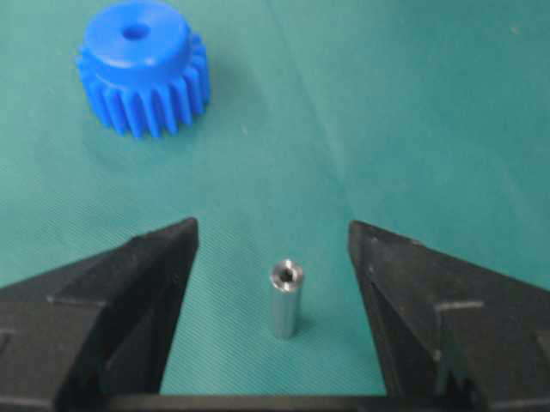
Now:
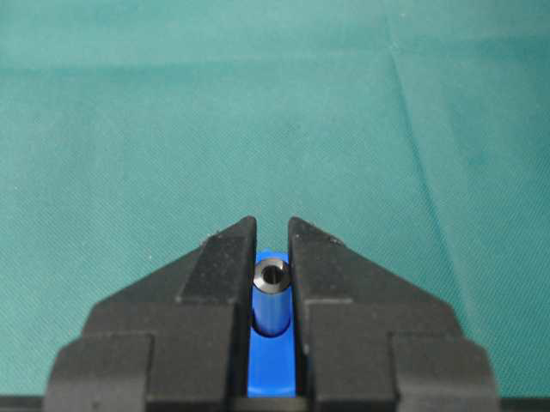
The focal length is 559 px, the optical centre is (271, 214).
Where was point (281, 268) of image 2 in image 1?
moved
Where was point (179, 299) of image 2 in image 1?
on the gripper
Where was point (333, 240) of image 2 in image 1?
on the gripper
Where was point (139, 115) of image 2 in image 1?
out of view
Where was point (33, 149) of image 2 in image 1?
out of view
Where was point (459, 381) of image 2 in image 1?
on the gripper
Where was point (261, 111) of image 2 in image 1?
out of view
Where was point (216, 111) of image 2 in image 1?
out of view
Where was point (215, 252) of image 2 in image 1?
on the gripper
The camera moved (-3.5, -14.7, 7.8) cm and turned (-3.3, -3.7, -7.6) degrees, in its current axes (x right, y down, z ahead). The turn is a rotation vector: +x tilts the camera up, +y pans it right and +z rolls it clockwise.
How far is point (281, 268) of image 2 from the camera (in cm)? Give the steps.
Same point in image 1: it moved, so can't triangulate
Estimated depth ~ 16.0 cm
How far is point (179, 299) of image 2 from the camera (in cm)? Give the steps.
Same point in image 1: it moves with the camera, so can't triangulate
Estimated depth ~ 9.6 cm
